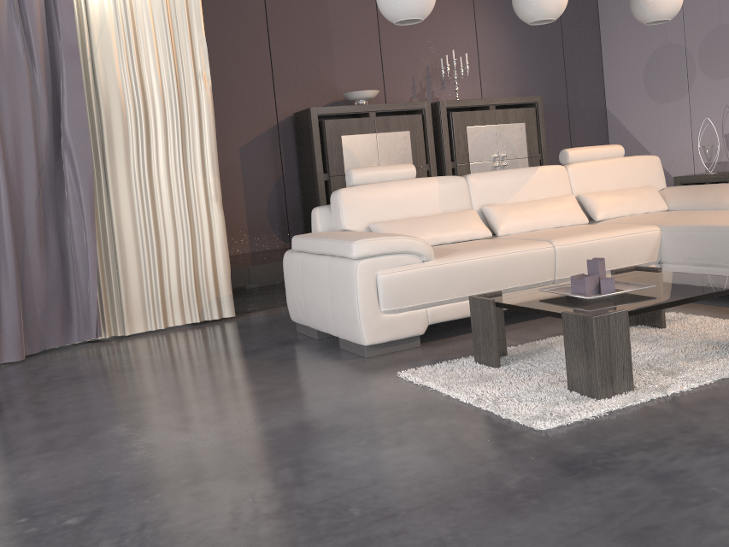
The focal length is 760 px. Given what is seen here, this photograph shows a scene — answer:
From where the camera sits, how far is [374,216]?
404 centimetres

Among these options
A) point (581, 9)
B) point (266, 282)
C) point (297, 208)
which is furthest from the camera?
point (581, 9)

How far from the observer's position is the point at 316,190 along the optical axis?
5812 millimetres

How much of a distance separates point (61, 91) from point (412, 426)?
2.88 meters

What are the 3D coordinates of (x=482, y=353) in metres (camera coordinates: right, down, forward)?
(0.47, 0.31, 3.02)

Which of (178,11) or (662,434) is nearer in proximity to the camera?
(662,434)

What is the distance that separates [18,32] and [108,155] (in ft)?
2.65

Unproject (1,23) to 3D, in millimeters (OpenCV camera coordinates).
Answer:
(-1928, -1325, 3925)

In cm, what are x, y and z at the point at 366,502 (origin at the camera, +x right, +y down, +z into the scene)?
(0, 56, 190)

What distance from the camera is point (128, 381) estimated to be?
3.39 metres

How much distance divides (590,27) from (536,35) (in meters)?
0.68

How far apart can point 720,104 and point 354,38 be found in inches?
124

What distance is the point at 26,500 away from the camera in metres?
2.12

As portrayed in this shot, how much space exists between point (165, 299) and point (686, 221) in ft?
9.79

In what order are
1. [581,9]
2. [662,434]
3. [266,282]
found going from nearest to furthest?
[662,434]
[266,282]
[581,9]

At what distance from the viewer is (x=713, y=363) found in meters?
2.74

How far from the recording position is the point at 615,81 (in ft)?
24.1

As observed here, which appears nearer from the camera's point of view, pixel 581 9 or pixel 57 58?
pixel 57 58

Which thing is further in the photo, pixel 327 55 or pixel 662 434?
pixel 327 55

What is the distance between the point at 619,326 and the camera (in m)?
2.48

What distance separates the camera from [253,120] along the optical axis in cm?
592

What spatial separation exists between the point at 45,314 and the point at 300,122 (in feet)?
8.39

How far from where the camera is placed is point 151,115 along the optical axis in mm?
4462
